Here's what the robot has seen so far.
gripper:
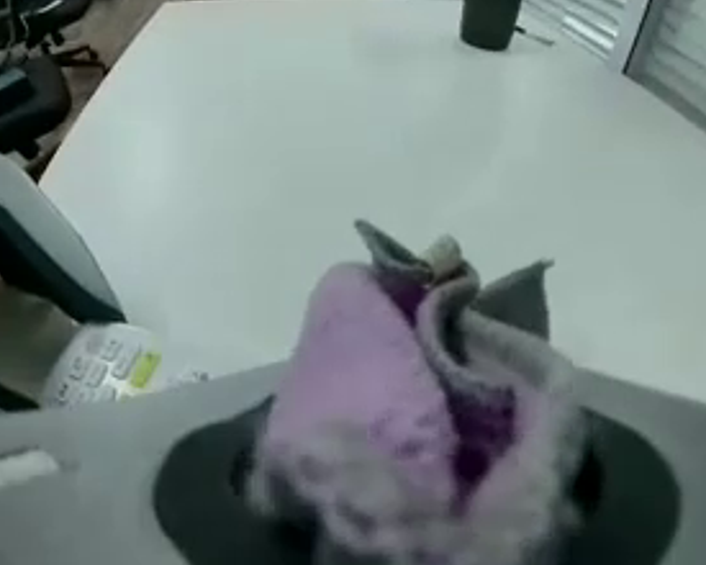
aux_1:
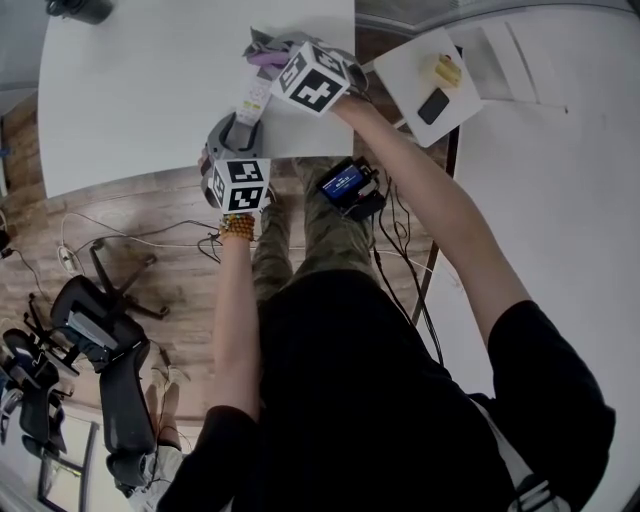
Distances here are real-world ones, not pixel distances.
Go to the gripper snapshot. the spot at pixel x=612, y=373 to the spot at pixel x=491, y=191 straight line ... 13 centimetres
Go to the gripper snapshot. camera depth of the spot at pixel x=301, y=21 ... 42 centimetres
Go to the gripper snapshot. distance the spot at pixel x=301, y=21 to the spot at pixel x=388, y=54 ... 15 centimetres
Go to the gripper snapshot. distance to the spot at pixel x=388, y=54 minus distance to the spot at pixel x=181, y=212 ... 13 centimetres
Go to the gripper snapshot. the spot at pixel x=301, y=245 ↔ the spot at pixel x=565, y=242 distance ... 15 centimetres
